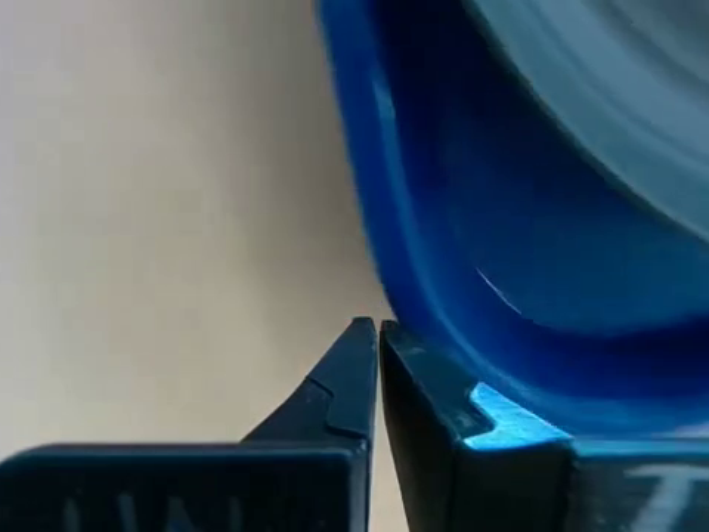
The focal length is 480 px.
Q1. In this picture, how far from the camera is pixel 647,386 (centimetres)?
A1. 13 centimetres

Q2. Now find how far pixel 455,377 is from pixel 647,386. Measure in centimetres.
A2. 8 centimetres

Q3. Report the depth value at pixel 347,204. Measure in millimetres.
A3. 124 millimetres

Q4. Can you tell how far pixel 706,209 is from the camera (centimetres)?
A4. 12 centimetres

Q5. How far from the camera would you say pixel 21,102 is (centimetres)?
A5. 11 centimetres

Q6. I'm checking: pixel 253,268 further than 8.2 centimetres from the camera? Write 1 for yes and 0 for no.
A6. 1

